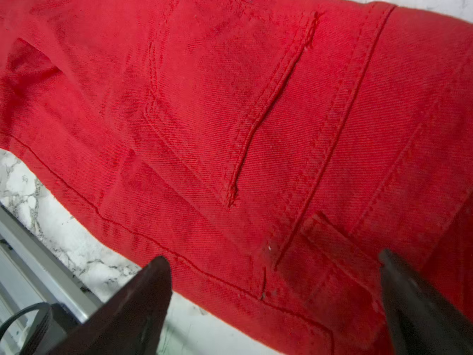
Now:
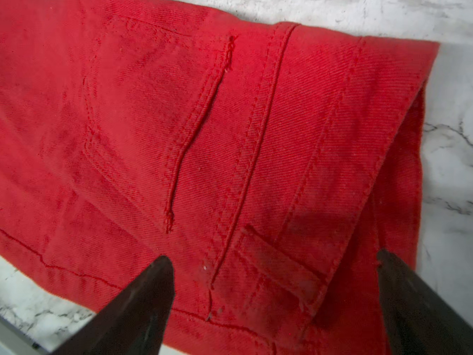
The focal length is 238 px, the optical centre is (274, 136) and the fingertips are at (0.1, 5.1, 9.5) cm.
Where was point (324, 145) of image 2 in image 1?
[419, 140]
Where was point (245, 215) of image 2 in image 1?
[318, 202]
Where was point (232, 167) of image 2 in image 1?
[306, 150]
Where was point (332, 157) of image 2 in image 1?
[427, 155]
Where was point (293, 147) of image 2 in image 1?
[380, 138]
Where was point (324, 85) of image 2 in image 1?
[428, 74]
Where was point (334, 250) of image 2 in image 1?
[418, 254]
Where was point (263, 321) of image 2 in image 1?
[332, 313]
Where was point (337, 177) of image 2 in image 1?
[430, 177]
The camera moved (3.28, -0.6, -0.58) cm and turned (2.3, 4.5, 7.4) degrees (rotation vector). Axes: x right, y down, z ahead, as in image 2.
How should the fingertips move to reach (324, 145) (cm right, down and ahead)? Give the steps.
In image 1: (419, 140)
Lens distortion: small
Without the rotation = (419, 140) rotated by (-2.3, -4.5, -7.4) degrees = (394, 132)
Shift in x = 394 - 324 = 70 px
Pixels from centre = 394 - 274 = 120 px
Depth = (focal length * move right - pixels from centre * move ahead) / shift = (238 * 3.28 - 120 * (-0.58)) / 70 = (780.64 - (-69.6)) / 70 = 850.24 / 70 = 12.1 cm
Right of the camera = (x - centre x) * depth / focal length = (324 - 274) * 12.1 / 238 = 2.5 cm
Down from the camera = (y - centre y) * depth / focal length = (145 - 136) * 12.1 / 238 = 0.5 cm
From the fingertips = (right, down, depth) - fingertips = (2.5, 0.5, 12.1) - (0.1, 5.1, 9.5) = (2.4, -4.6, 2.6) cm
Would the fingertips close on that exact spot? no
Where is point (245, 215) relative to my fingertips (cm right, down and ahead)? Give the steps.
In image 1: (318, 202)
Lens distortion: small
Without the rotation = (318, 202) rotated by (-2.3, -4.5, -7.4) degrees = (308, 206)
Shift in x = 308 - 245 = 63 px
Pixels from centre = 308 - 274 = 34 px
Depth = (focal length * move right - pixels from centre * move ahead) / shift = (238 * 3.28 - 34 * (-0.58)) / 63 = (780.64 - (-19.72)) / 63 = 800.36 / 63 = 12.7 cm
Right of the camera: about -1.5 cm
Down from the camera: about 3.9 cm
From the fingertips = (right, down, depth) - fingertips = (-1.5, 3.9, 12.7) - (0.1, 5.1, 9.5) = (-1.6, -1.2, 3.2) cm
Would the fingertips close on that exact spot? no
